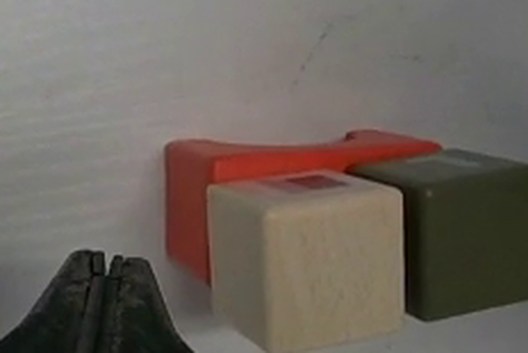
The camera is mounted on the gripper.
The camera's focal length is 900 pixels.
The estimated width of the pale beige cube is 3.7 cm.
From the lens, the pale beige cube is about 16.6 cm away.
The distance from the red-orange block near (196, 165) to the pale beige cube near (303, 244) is 4.1 cm.
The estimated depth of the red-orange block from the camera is 20.0 cm.
